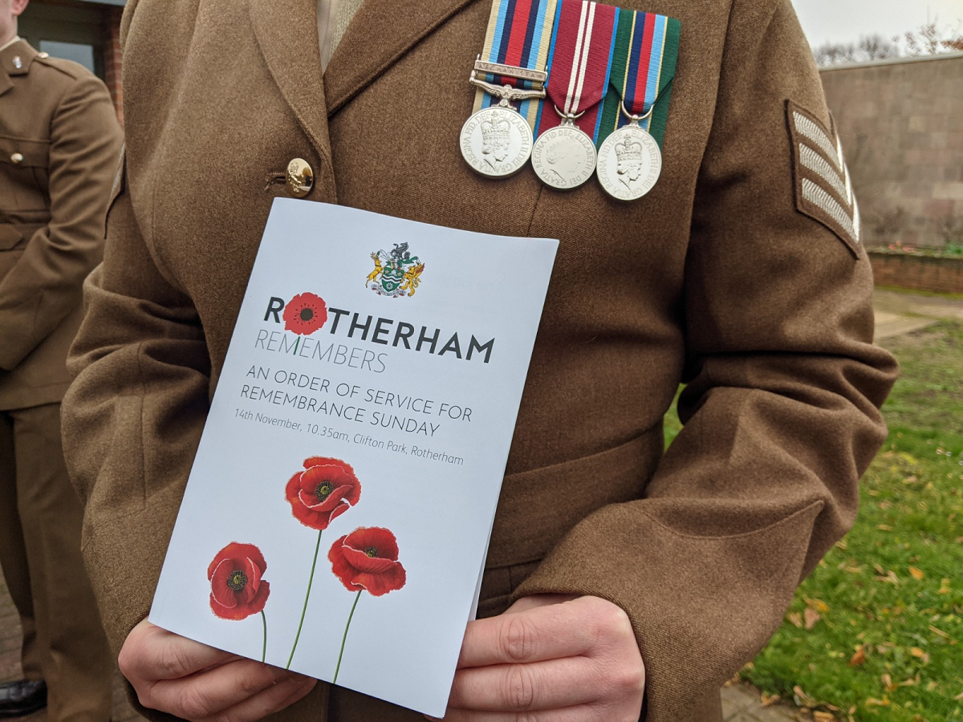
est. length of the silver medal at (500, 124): 2.3in
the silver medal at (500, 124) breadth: 1.3in
